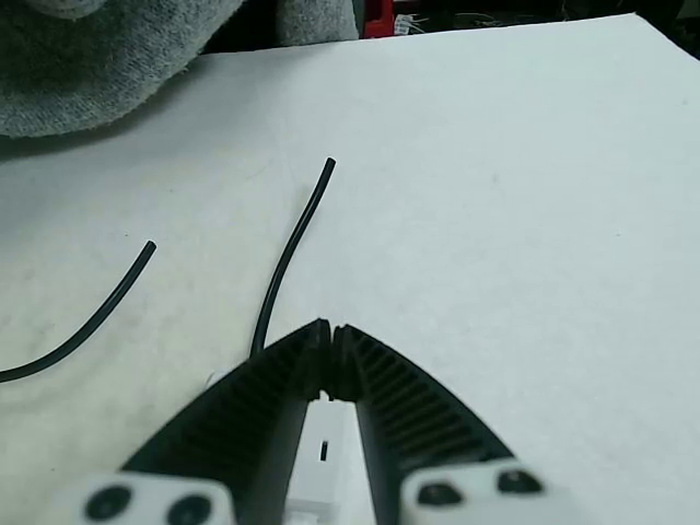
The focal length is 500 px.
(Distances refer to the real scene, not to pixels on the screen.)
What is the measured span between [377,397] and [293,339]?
32mm

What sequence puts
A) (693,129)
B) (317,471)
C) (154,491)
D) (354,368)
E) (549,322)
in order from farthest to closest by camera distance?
(693,129), (549,322), (317,471), (354,368), (154,491)

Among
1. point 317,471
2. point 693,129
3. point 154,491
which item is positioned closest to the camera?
point 154,491

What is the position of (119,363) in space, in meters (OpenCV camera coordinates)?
(-0.095, 0.046, 0.210)

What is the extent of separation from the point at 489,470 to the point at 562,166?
0.836ft

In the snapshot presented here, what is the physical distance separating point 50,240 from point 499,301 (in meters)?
0.22

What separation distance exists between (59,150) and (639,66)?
395 mm

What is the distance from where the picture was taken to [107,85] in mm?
261

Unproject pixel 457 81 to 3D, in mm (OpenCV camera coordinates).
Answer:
(78, -120, 343)

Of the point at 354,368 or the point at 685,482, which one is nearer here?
the point at 354,368

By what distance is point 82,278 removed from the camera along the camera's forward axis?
0.777 feet

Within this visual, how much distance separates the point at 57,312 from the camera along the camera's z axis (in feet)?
0.74

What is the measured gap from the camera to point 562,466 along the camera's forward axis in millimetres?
191

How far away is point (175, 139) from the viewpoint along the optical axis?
0.982ft

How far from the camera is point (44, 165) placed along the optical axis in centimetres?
28.4

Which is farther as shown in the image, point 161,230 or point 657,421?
point 161,230

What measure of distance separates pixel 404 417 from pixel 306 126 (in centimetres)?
24.3

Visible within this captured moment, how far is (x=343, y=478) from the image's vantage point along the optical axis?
0.557 ft

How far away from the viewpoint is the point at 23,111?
248 mm

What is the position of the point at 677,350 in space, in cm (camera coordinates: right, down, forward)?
(14.8, 4.2, 22.2)

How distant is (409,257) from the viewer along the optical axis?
250mm

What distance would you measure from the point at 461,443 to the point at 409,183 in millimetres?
208
